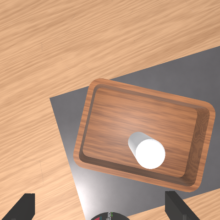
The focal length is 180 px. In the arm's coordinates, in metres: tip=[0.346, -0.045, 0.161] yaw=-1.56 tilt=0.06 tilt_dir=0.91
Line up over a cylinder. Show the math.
Cylinder: pixel (146, 150)
Spot straight below the gripper: (106, 153)
Error right in the image ≈ 0.045 m
Error up in the image ≈ 0.021 m
Image right, in the arm's axes = (cos(yaw), sin(yaw)) = (cos(-1.56), sin(-1.56)) = (0.011, -1.000)
Image up, in the arm's axes = (-sin(yaw), cos(yaw)) = (1.000, 0.011)
Move = error right · image right + error up · image up = 0.045 · (0.011, -1.000) + 0.021 · (1.000, 0.011) = (0.021, -0.045) m
Target = tip + move = (0.346, -0.045) + (0.021, -0.045) = (0.367, -0.090) m
Distance to move = √(0.021² + (-0.045)²) = 0.050 m
Lined up before the move (within 0.02 m)? 0.050 ≥ 0.02, so no
